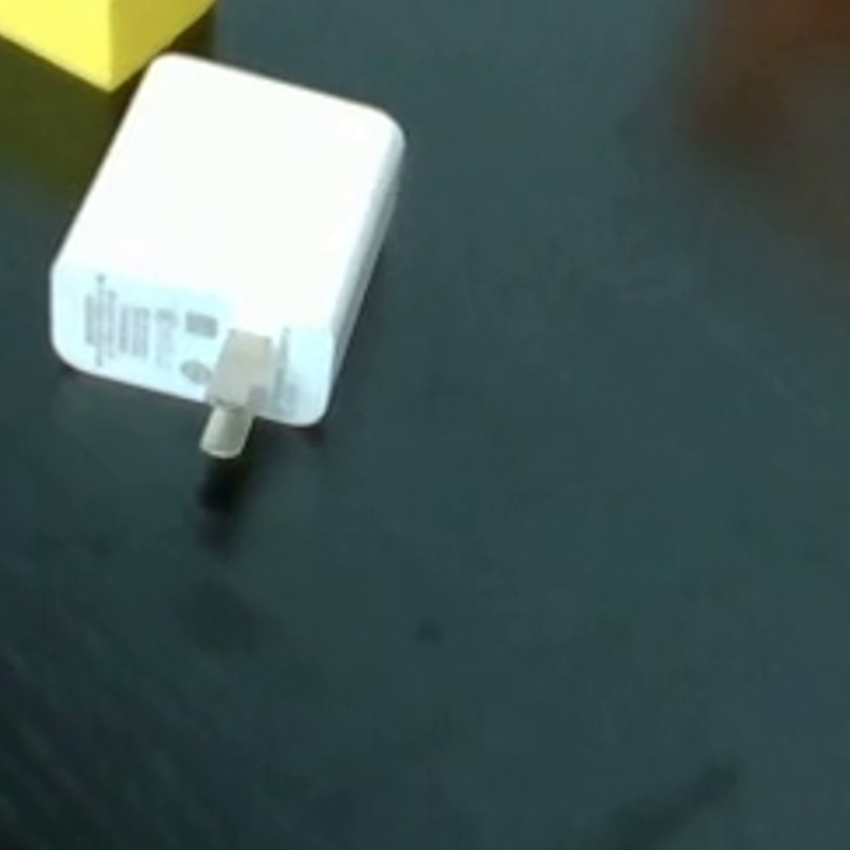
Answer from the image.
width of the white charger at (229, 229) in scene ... 4.5 cm
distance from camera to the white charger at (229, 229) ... 34.1 cm
